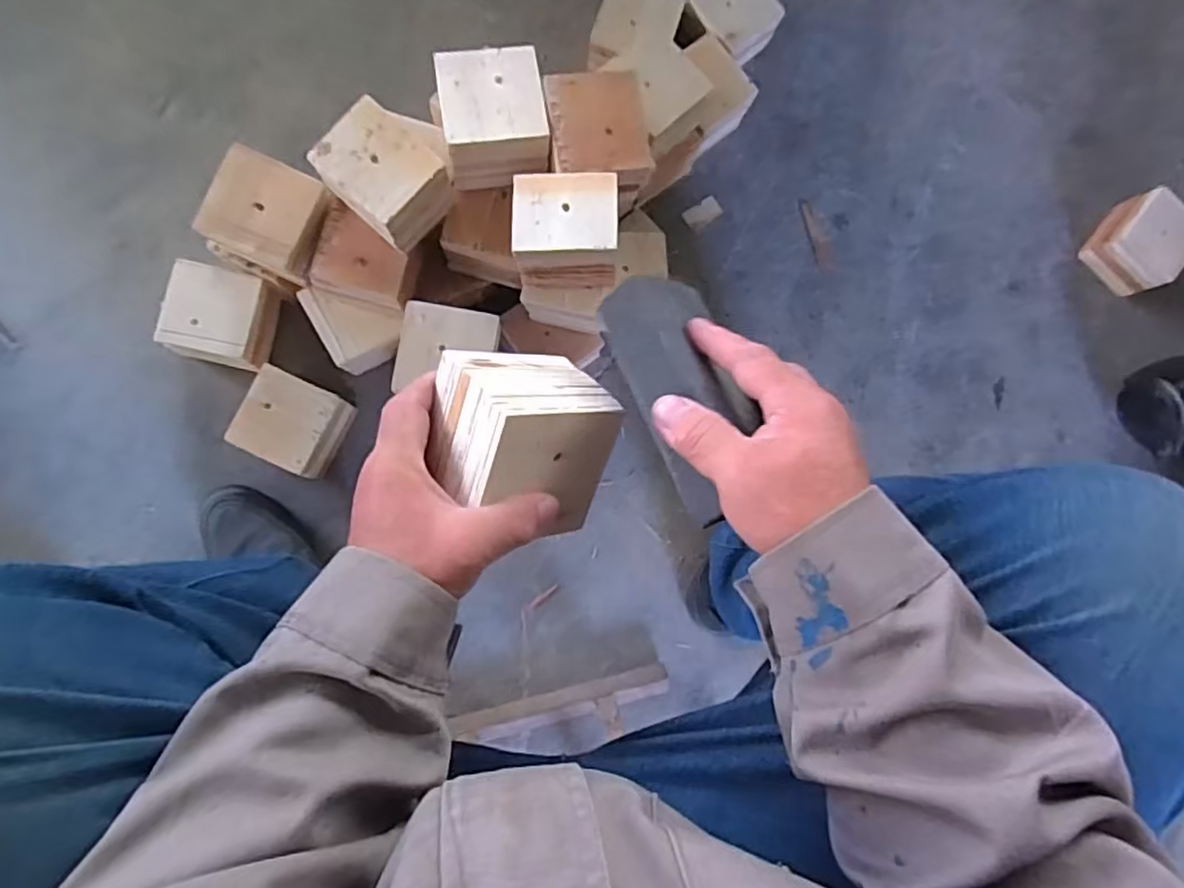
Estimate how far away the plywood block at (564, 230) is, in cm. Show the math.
Edge pixels: (564, 173), (564, 288)
Real size ≈ 10.5 cm
Size in pixels = 288 − 173 = 115 px
Focal length ≈ 670 px
Depth = focal length × real size ÷ size in pixels = 670 × 10.5 ÷ 115 = 61.2 cm
